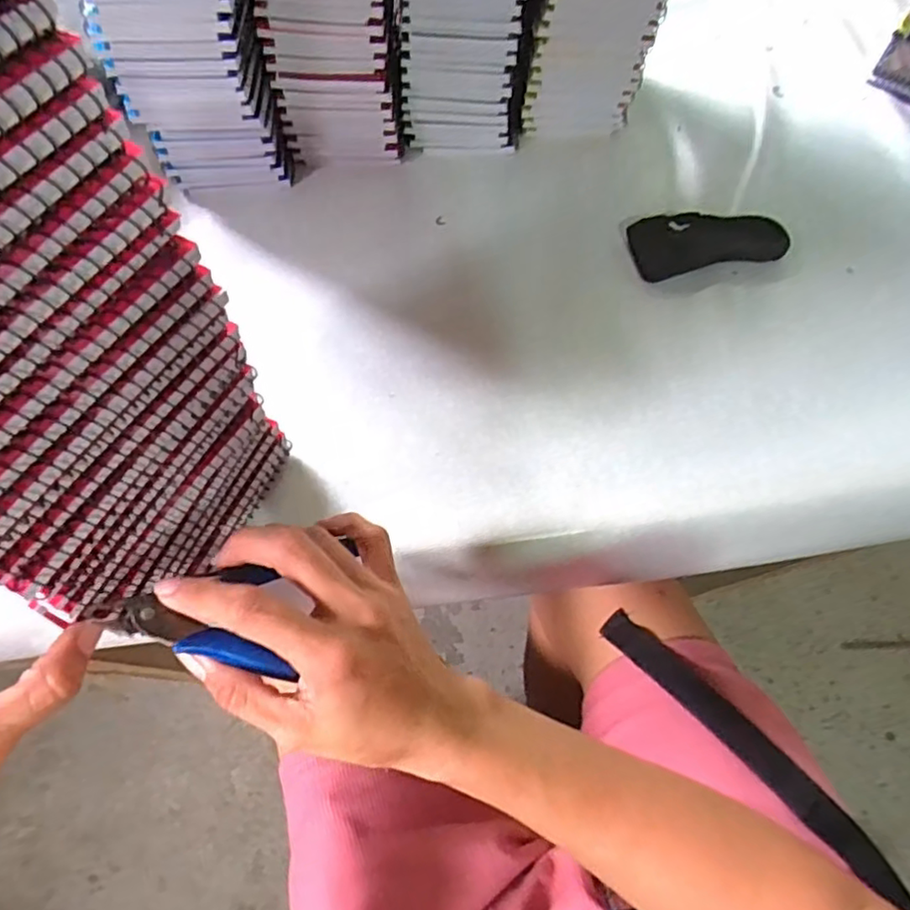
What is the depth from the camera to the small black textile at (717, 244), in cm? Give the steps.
Edges: (629, 254), (782, 226)
Physical size across the line of sight ≈ 12.3 cm
Size in pixels = √((782 - 629)² + (254 - 226)²) = 156 px
Focal length ≈ 620 px
Distance = focal length · physical size / size in pixels = 620 · 12.3 / 156 = 48.9 cm
